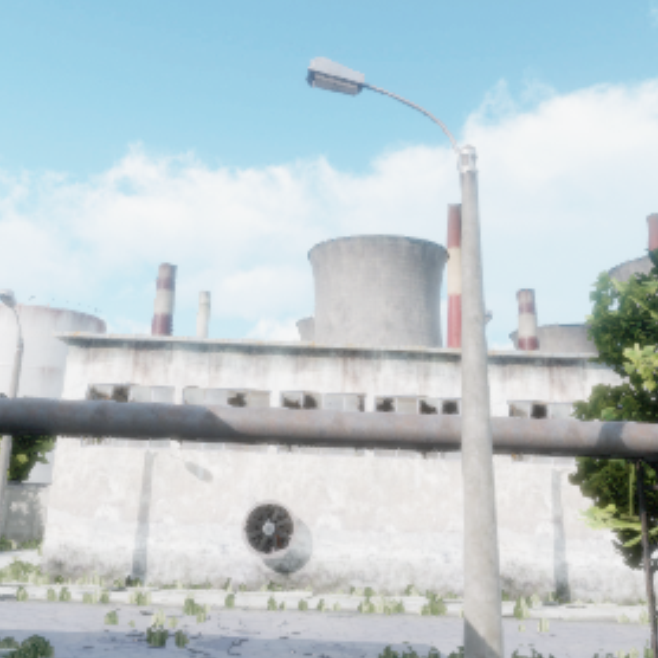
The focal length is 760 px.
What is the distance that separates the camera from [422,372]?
33.4 metres

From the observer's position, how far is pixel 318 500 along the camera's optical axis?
3203 cm

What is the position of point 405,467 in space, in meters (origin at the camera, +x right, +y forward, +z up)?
(3.13, 32.57, -5.65)

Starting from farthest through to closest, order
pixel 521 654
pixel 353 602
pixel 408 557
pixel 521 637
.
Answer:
1. pixel 408 557
2. pixel 353 602
3. pixel 521 637
4. pixel 521 654

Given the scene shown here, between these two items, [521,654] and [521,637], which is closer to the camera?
[521,654]

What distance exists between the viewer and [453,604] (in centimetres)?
3055

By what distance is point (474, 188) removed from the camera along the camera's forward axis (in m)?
11.0

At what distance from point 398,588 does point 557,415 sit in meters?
24.5

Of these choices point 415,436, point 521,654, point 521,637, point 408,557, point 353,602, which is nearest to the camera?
point 415,436

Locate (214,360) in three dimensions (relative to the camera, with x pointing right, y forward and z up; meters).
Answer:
(-5.02, 32.80, -1.28)

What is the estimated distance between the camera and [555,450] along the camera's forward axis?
44.7 feet

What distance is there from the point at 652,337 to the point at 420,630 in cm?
1244

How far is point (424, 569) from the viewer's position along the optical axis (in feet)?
105

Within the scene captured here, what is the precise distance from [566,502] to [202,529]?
1508cm

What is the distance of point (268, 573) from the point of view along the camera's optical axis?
3133cm

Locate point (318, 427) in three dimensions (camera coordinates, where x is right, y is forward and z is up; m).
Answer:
(-0.21, 13.23, -1.63)

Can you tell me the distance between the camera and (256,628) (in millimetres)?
23346

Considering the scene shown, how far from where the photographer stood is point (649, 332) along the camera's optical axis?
57.4 ft

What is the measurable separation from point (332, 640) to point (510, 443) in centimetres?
1154

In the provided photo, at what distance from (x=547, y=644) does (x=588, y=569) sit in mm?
10078

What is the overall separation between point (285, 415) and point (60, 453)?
842 inches

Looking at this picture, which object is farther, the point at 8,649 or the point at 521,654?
the point at 521,654

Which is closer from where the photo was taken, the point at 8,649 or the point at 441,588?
the point at 8,649
